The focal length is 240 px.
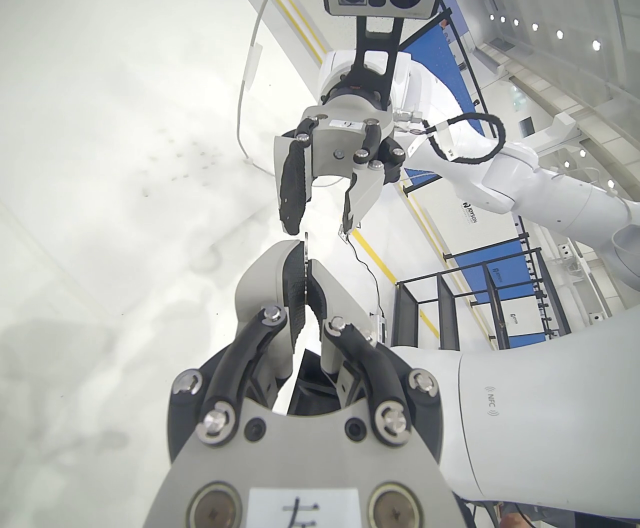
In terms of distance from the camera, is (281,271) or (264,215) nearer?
(281,271)

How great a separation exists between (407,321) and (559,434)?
7.050ft

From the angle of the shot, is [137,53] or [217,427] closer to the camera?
[217,427]

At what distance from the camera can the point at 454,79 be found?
6.884ft

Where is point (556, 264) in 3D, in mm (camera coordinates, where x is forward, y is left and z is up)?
(3773, -4127, -11)

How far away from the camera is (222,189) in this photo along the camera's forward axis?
299 millimetres

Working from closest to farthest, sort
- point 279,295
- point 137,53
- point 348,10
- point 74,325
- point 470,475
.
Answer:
point 279,295 < point 348,10 < point 74,325 < point 137,53 < point 470,475

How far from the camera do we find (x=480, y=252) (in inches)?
147.48

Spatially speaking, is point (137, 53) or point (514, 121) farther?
point (514, 121)

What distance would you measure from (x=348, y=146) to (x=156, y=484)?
308mm

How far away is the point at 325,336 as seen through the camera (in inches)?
3.40

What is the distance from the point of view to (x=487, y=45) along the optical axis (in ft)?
15.200

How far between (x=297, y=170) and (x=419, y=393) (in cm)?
13.5

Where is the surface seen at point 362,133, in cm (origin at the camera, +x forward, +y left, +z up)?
(16.8, -3.7, 9.3)

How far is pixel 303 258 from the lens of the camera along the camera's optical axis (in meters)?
0.122

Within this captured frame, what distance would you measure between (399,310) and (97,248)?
7.680 ft

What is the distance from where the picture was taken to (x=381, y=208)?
8.960 ft

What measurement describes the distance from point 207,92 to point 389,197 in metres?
3.005

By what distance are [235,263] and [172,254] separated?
0.073m

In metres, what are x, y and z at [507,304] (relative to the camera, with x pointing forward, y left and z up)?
(3.738, -3.169, -0.656)

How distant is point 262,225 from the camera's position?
0.340 m

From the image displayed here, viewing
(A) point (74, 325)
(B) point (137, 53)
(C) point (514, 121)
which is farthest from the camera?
(C) point (514, 121)

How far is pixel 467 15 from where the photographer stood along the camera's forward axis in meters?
4.331
